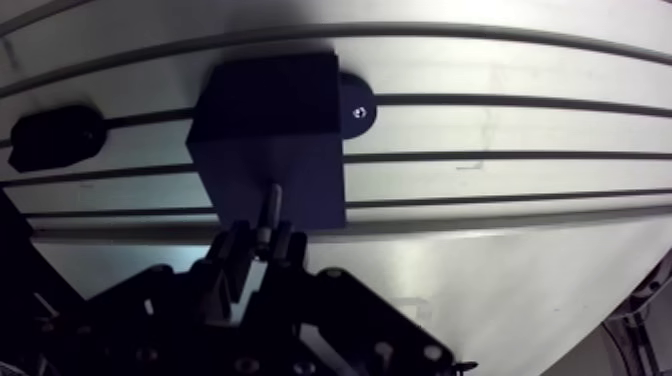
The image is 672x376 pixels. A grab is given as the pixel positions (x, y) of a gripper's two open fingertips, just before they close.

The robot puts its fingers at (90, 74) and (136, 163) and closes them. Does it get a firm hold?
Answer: No

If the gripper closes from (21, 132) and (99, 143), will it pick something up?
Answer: No

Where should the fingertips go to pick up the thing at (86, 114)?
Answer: [[38, 98], [74, 171]]

